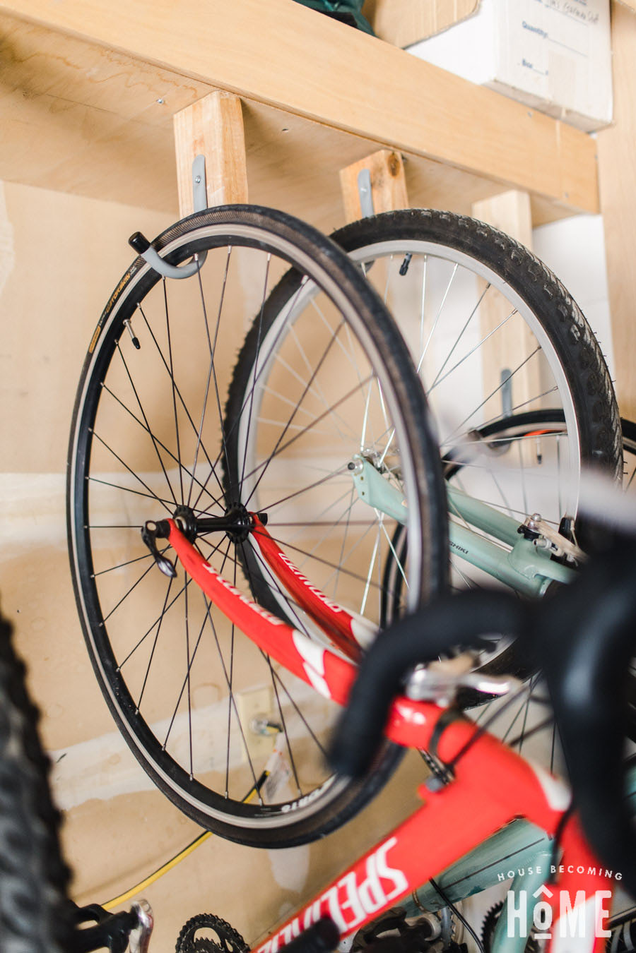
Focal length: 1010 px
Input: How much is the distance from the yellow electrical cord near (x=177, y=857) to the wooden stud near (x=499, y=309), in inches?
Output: 32.4in
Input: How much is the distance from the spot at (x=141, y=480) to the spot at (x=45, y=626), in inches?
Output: 8.2in
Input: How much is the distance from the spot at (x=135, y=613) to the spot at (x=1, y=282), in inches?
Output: 16.3in
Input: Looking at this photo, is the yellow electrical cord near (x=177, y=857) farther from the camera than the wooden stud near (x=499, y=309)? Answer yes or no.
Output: no
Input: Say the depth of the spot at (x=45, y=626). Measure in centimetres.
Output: 113.6cm
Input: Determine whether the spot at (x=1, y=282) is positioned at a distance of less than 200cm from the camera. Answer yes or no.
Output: yes
